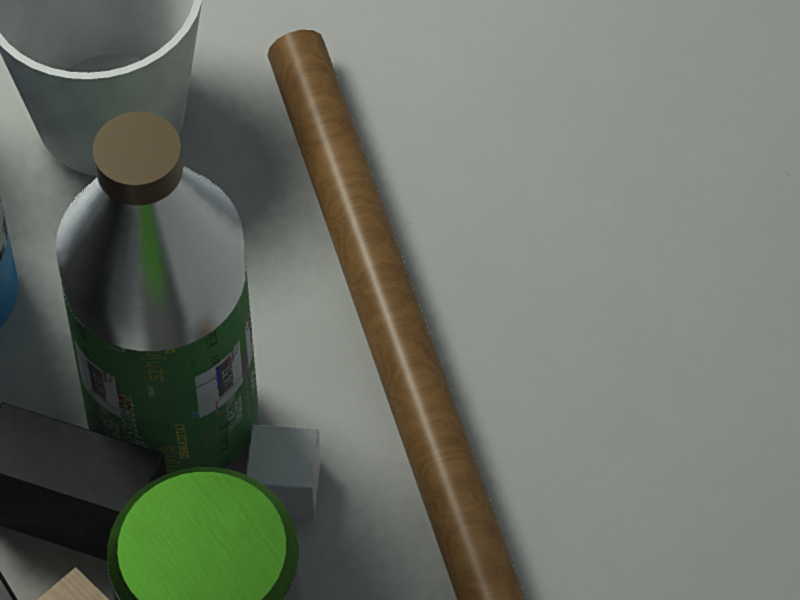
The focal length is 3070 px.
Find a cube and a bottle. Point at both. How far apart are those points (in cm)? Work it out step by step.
Cube: pixel (287, 465), depth: about 118.0 cm
Bottle: pixel (159, 301), depth: about 107.7 cm
Offset in the image plane: about 7.5 cm
Depth offset = 118.0 - 107.7 = 10.3 cm
Total distance = sqrt(offset in the image plane^2 + depth offset^2) = sqrt(7.5^2 + 10.3^2) = 12.7 cm
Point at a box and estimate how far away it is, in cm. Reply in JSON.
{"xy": [67, 479], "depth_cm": 115.4}
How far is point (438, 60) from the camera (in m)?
1.31
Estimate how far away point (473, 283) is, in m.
1.25
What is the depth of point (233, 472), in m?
1.07
